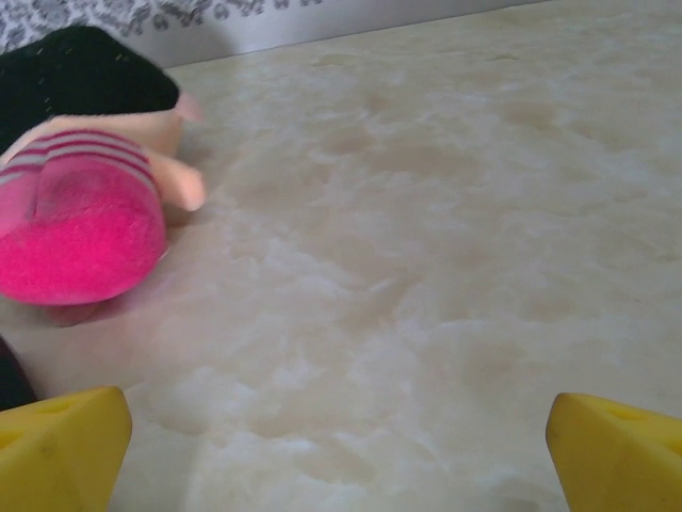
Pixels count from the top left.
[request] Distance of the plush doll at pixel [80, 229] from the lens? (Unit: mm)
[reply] 185 millimetres.
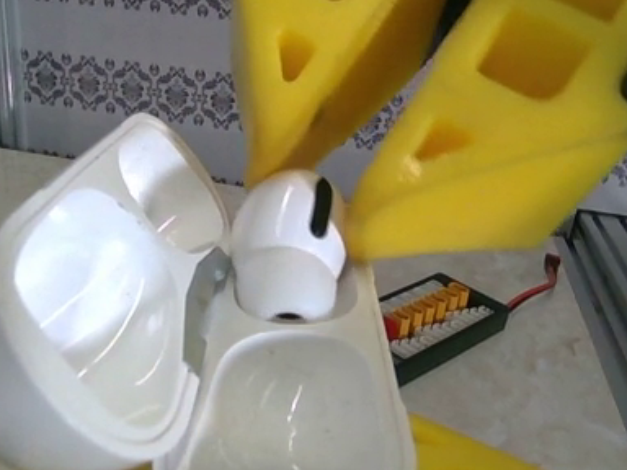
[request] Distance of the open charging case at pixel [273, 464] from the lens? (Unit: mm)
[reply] 59 millimetres.
